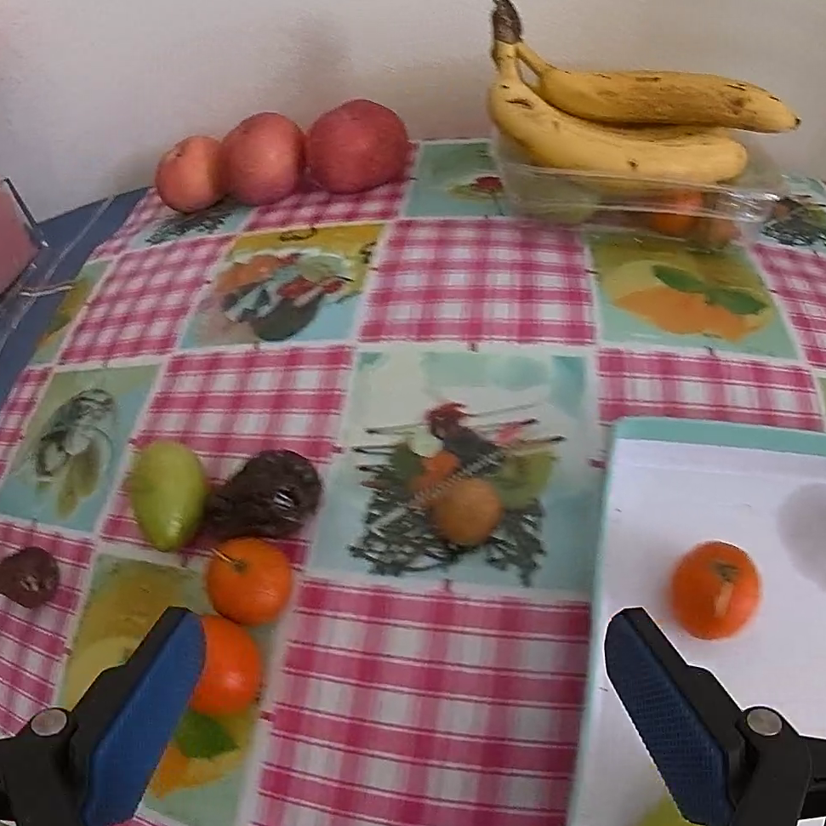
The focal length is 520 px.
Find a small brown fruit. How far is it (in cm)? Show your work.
Pixel: (468, 512)
Edge pixels: (444, 538), (490, 484)
Apparent size = sqrt((490 - 444)^2 + (538 - 484)^2) = 71 px
Real size: about 2.8 cm
Distance from the camera = focal length * real size / apparent size = 520 * 2.8 / 71 = 20.5 cm
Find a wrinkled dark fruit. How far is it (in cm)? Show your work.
Pixel: (274, 492)
Edge pixels: (237, 473), (292, 533)
Apparent size = sqrt((292 - 237)^2 + (533 - 473)^2) = 81 px
Real size: about 3.5 cm
Distance from the camera = focal length * real size / apparent size = 520 * 3.5 / 81 = 22.5 cm
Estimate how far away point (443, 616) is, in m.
0.199
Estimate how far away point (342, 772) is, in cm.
17.4
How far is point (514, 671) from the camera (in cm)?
18.4
